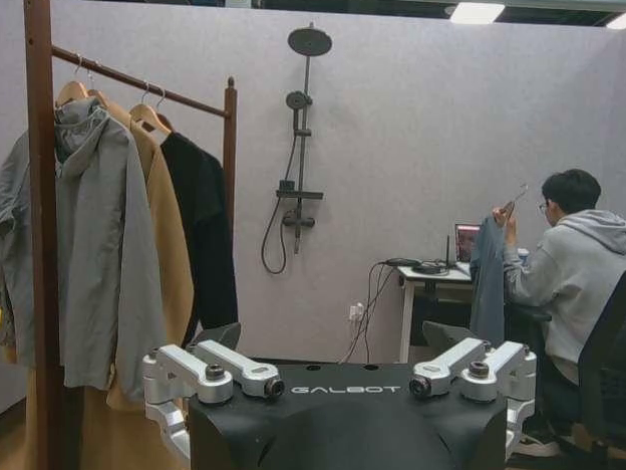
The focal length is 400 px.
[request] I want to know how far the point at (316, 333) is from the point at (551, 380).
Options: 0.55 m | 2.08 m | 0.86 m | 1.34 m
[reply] 1.34 m
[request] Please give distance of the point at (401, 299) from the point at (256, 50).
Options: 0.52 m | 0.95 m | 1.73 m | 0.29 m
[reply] 1.73 m
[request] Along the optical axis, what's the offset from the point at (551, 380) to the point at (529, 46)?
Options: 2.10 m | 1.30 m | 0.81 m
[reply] 0.81 m
